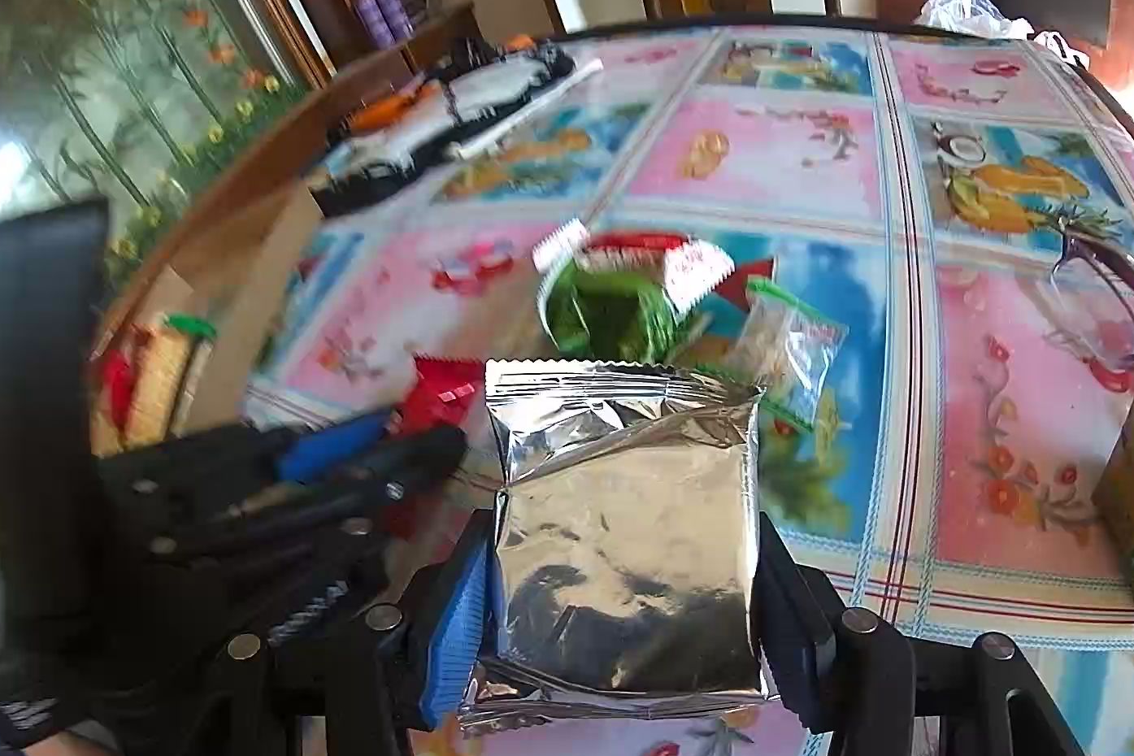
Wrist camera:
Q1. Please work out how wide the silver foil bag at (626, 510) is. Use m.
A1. 0.055 metres

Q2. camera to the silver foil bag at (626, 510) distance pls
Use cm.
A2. 10.3 centimetres

